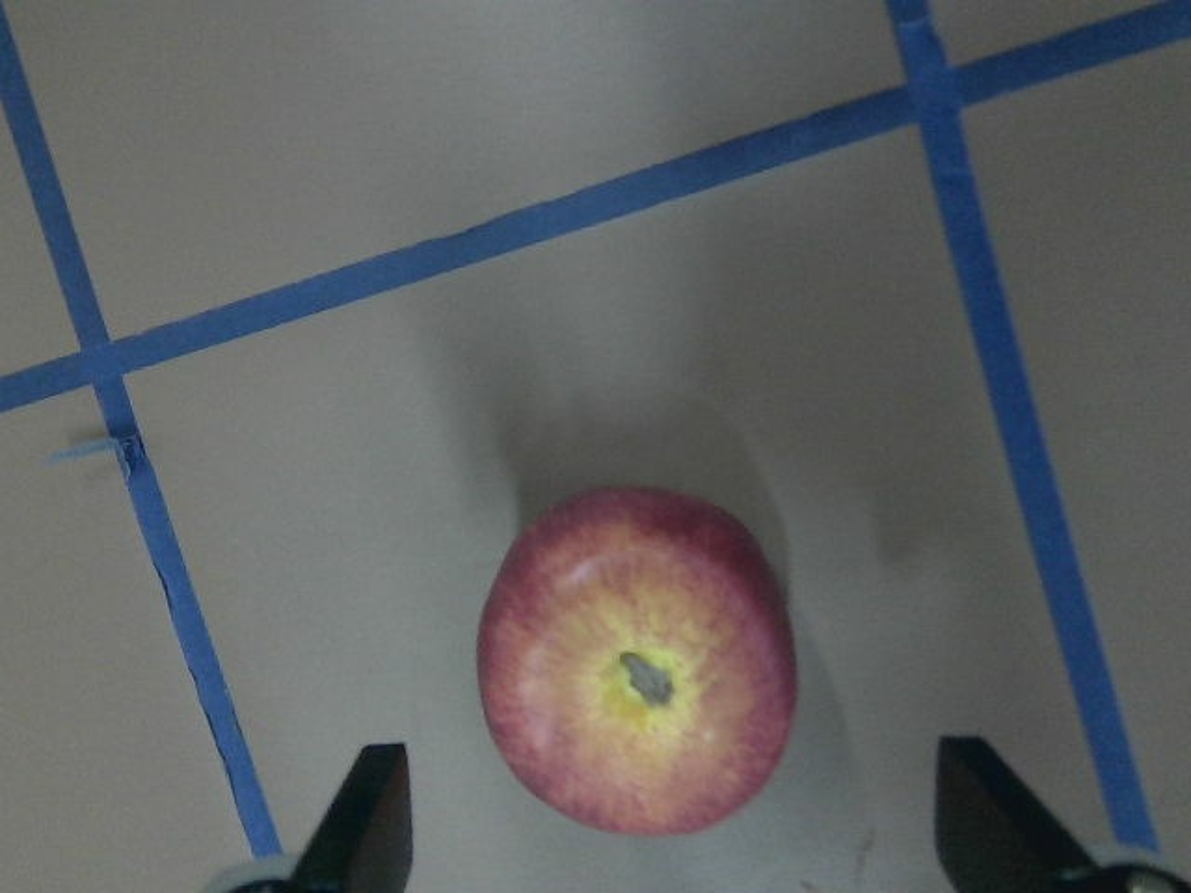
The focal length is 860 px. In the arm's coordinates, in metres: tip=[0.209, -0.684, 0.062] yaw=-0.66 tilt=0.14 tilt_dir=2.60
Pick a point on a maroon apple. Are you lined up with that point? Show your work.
Maroon apple: pixel (639, 679)
Spot straight below the gripper: (674, 699)
Offset right in the image ~ -0.007 m
Offset up in the image ~ 0.004 m
Image right, in the arm's axes = (cos(yaw), sin(yaw)) = (cos(-0.66), sin(-0.66)) = (0.790, -0.613)
Image up, in the arm's axes = (-sin(yaw), cos(yaw)) = (0.613, 0.790)
Move = offset right * image right + offset up * image up = -0.007 * (0.790, -0.613) + 0.004 * (0.613, 0.790) = (-0.003, 0.007) m
Goal = tip + move = (0.209, -0.684) + (-0.003, 0.007) = (0.206, -0.677) m
Length of the move = sqrt((-0.003)**2 + 0.007**2) = 0.008 m
Lined up (within 0.02 m)? 0.008 < 0.02, so yes
